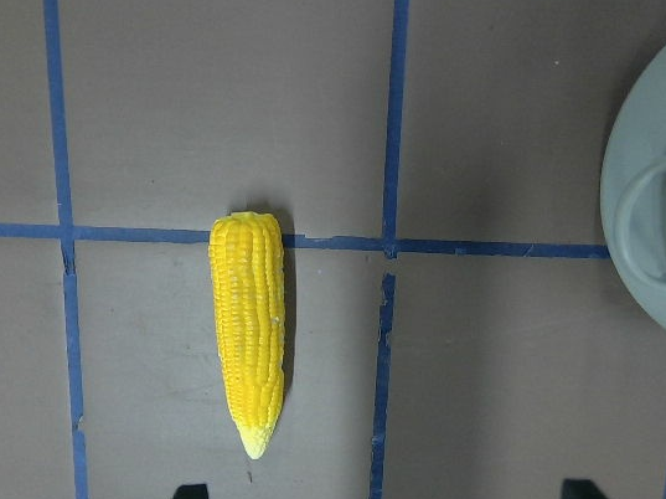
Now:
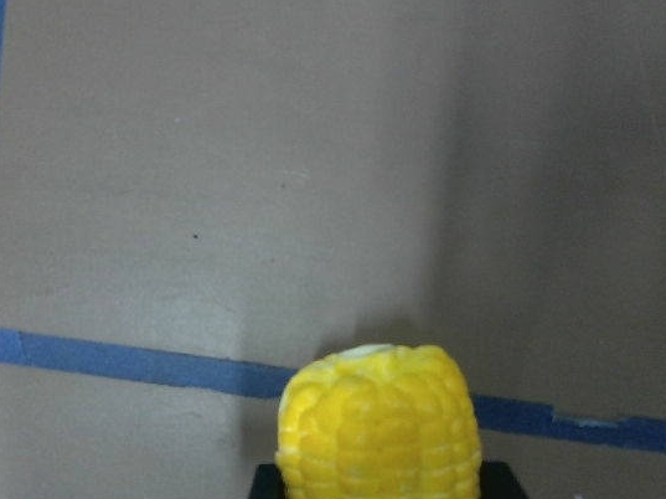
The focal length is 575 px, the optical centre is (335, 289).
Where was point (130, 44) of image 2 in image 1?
[116, 105]
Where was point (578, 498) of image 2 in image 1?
[319, 271]
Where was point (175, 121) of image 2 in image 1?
[138, 135]
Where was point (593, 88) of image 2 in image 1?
[302, 104]
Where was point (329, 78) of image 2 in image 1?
[196, 111]
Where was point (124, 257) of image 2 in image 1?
[126, 192]
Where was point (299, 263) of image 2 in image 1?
[195, 187]
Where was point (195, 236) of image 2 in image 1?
[153, 181]
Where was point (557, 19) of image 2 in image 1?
[284, 77]
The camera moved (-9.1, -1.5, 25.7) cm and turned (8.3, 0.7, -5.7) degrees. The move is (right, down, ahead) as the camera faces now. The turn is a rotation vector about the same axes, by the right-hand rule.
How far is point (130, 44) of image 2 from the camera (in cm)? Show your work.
Match in image 1: (116, 105)
Lens distortion: small
Without the rotation = (116, 105) rotated by (-8.3, -0.7, 5.7) degrees = (131, 172)
Shift in y = 172 - 44 = 128 px
Pixels from centre = 172 - 289 = -117 px
Depth = (focal length * move down - pixels from centre * move ahead) / shift = (575 * (-1.5) - (-117) * 25.7) / 128 = (-862.5 - (-3006.9)) / 128 = 2144.4 / 128 = 16.8 cm
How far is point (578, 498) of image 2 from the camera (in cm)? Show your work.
Match in image 1: (319, 271)
Lens distortion: small
Without the rotation = (319, 271) rotated by (-8.3, -0.7, 5.7) degrees = (310, 353)
Shift in x = 310 - 578 = -268 px
Pixels from centre = 310 - 335 = -25 px
Depth = (focal length * move right - pixels from centre * move ahead) / shift = (575 * (-9.1) - (-25) * 25.7) / (-268) = (-5232.5 - (-642.5)) / (-268) = -4590 / (-268) = 17.1 cm
